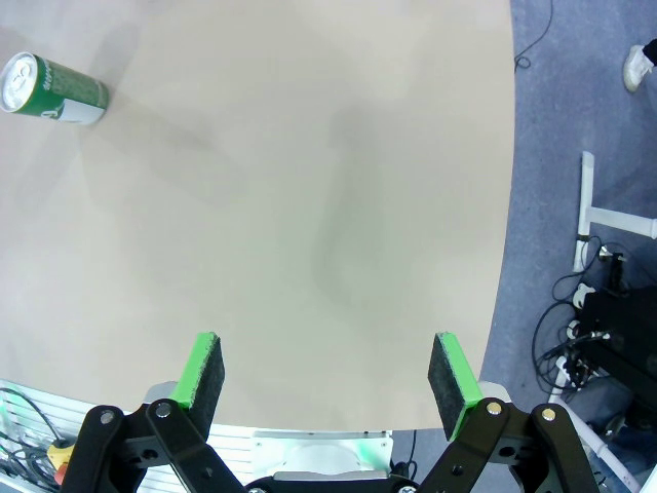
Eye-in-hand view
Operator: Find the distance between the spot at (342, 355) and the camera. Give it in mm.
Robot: Roughly 408 mm.
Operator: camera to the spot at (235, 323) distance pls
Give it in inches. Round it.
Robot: Roughly 15 in.
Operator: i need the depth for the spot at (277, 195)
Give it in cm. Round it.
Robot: Roughly 37 cm.
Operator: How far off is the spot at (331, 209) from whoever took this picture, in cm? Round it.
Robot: Roughly 37 cm.
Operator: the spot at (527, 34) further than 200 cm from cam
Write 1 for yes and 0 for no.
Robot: 0
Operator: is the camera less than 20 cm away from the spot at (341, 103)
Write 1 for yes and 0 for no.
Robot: 0
